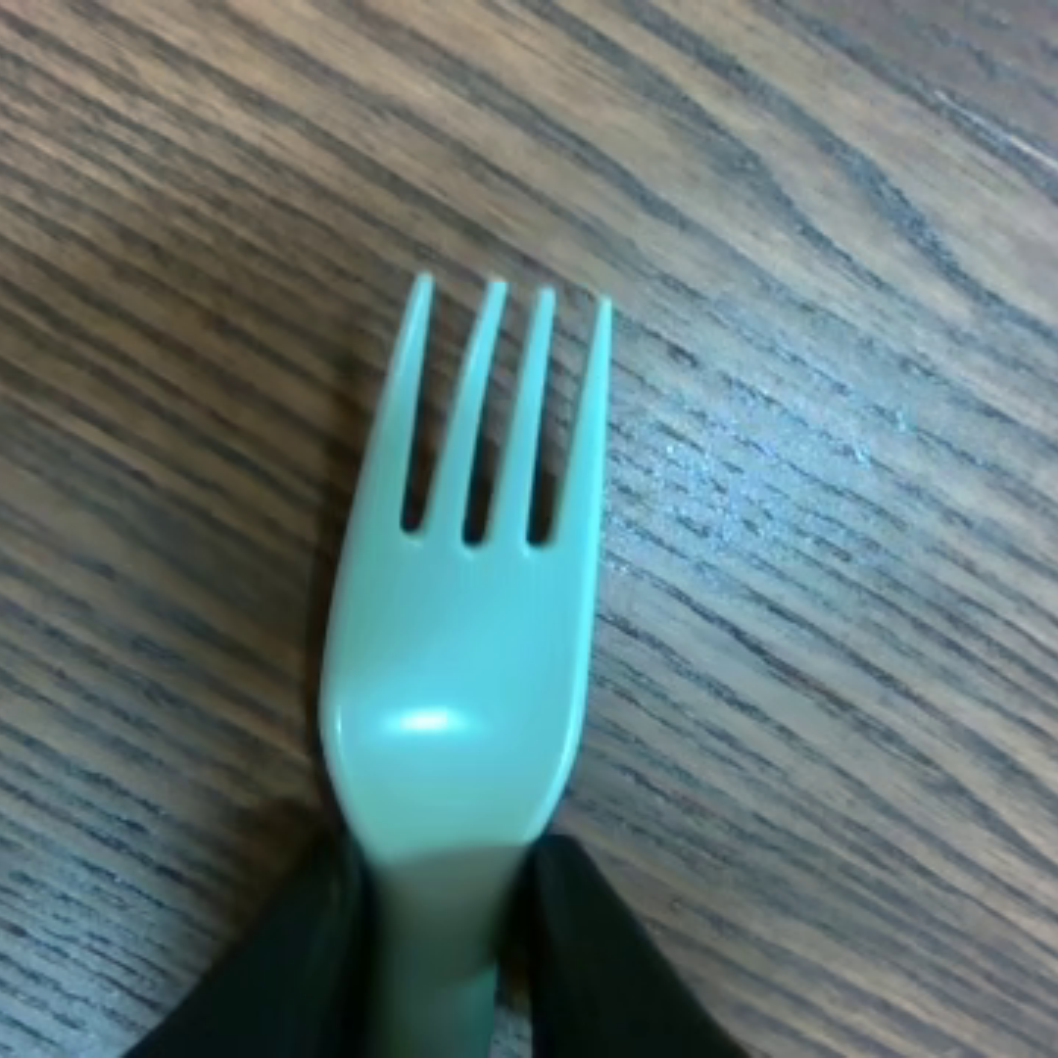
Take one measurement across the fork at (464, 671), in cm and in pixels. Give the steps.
Actual span ≈ 2.5 cm
Endpoints: (324, 657), (587, 684)
Span in the image = sqrt((587 - 324)^2 + (684 - 657)^2) = 264 px
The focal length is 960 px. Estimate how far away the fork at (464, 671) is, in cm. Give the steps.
Depth = focal length * actual span / span in the image = 960 * 2.5 / 264 = 9.1 cm
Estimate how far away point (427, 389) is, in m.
0.10
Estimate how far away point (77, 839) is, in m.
0.10
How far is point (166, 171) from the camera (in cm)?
9.3
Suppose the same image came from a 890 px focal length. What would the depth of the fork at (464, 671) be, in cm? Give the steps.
Depth = focal length * actual span / span in the image = 890 * 2.5 / 264 = 8.4 cm
